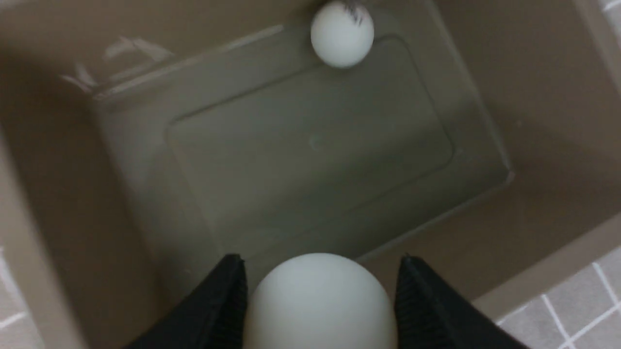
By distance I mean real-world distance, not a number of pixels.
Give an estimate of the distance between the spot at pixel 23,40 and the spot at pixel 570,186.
302 mm or so.
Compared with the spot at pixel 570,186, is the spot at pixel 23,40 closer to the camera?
Yes.
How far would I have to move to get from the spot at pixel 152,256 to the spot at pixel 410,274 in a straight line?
I get 195 mm.
